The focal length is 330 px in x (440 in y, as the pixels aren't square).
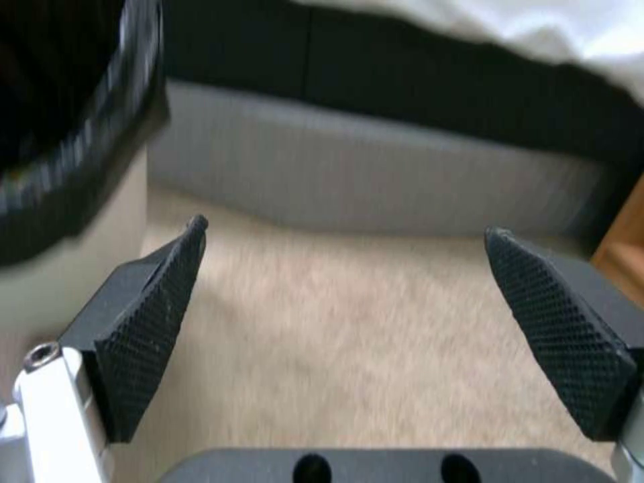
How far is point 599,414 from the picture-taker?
0.075 metres

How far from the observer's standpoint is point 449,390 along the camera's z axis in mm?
444

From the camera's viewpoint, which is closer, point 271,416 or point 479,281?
point 271,416

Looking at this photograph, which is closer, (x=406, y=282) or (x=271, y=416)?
(x=271, y=416)

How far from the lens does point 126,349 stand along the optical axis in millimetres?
77

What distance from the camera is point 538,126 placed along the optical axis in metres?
0.636

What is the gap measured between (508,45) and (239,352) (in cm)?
55.2

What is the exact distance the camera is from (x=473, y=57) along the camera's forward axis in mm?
553

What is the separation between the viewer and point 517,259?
10.3 cm

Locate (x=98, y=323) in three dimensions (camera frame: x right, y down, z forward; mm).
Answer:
(-53, 14, 76)

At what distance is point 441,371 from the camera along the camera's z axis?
1.527ft

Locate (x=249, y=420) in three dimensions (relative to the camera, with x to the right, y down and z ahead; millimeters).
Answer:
(-82, 152, 366)

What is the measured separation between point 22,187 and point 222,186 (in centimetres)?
43.1

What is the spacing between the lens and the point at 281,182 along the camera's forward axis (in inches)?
23.03

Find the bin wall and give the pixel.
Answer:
[88,268]

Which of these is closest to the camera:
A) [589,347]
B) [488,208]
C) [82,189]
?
[589,347]

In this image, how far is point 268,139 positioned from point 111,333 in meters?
0.501

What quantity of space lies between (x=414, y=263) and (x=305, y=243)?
0.720ft
